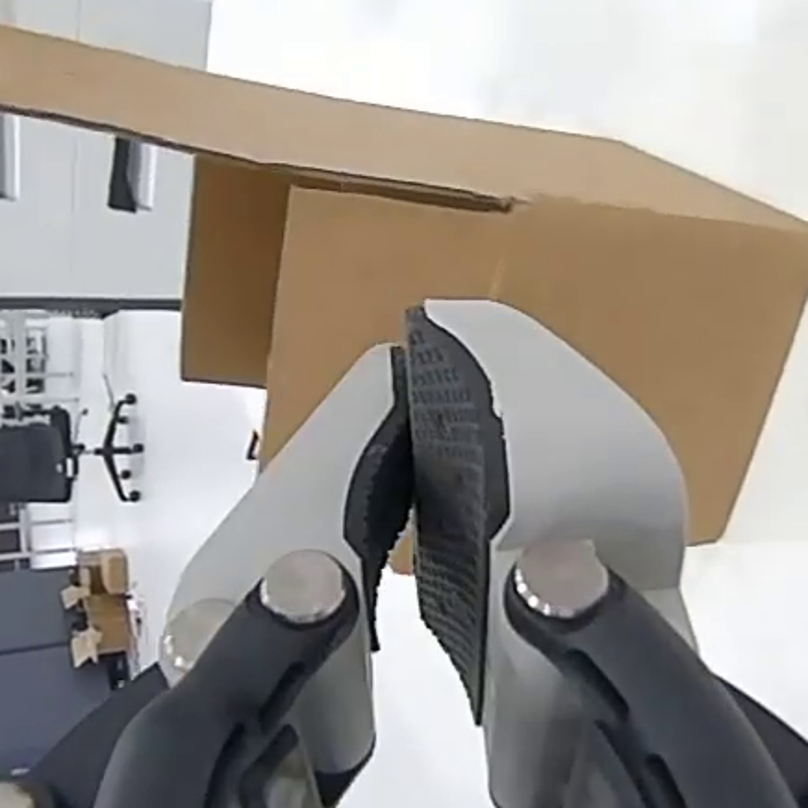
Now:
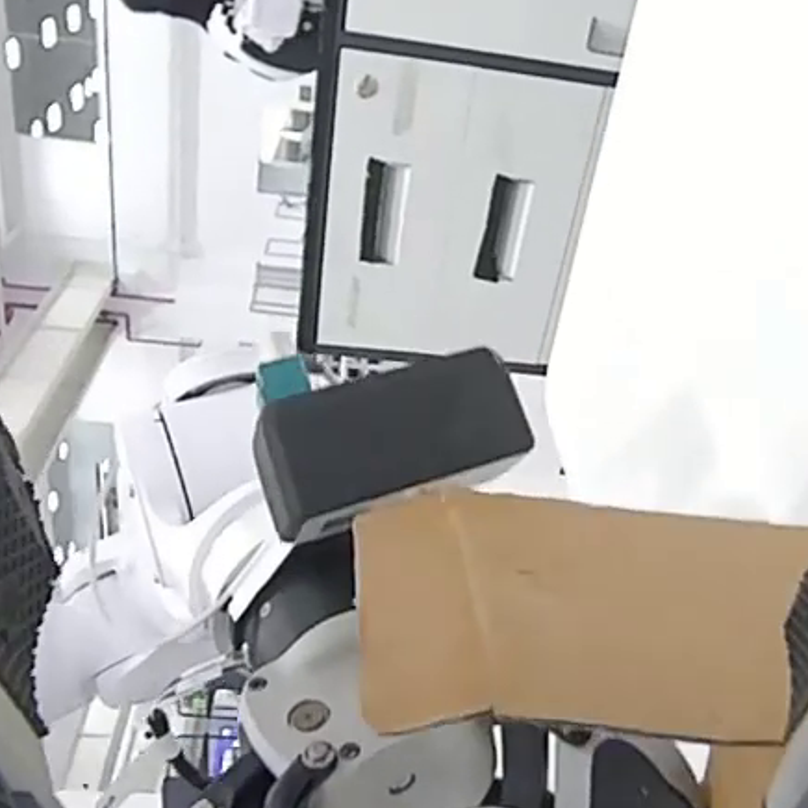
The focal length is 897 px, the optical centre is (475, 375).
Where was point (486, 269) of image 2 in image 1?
[121, 199]
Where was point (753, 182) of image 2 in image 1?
out of view
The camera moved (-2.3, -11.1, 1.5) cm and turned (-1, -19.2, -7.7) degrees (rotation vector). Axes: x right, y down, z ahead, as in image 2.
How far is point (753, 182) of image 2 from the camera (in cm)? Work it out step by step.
In image 1: out of view, so can't triangulate
Estimated depth ≈ 40.7 cm
